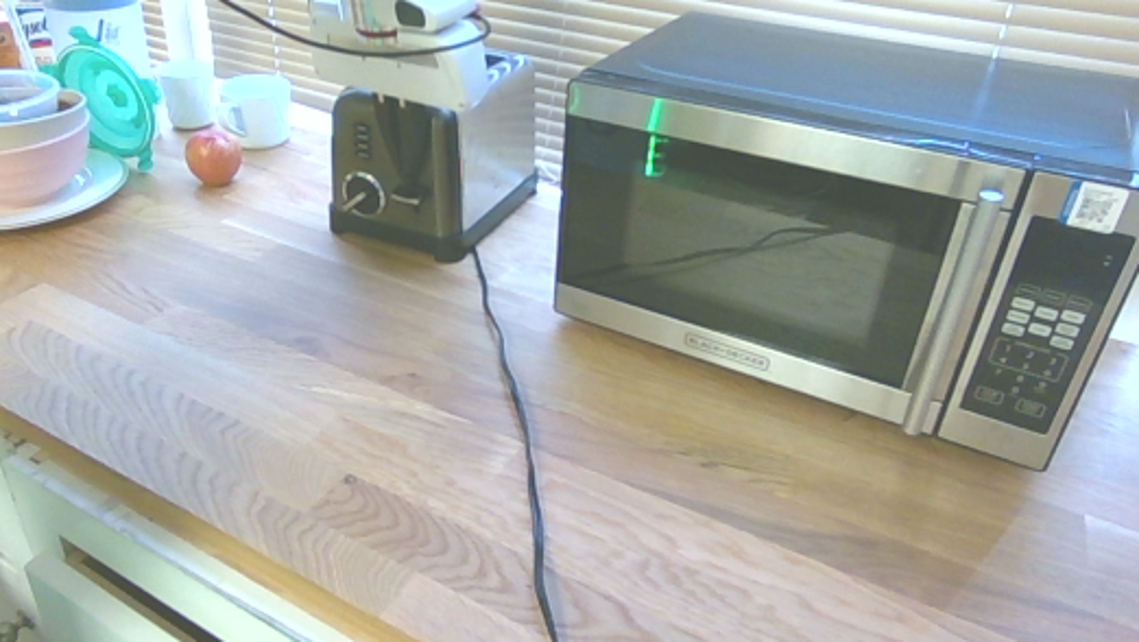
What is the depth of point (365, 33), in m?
0.797
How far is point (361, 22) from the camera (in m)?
0.775
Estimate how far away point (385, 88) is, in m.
0.837
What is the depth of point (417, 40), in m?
0.766
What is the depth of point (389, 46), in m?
0.809
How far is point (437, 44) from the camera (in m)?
0.757
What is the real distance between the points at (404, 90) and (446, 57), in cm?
7.2
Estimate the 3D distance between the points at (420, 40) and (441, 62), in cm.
2.8
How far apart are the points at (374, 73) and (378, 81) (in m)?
0.009
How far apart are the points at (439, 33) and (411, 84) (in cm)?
7.4
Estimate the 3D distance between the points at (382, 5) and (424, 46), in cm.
5.2
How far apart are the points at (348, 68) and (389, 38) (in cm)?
8.3
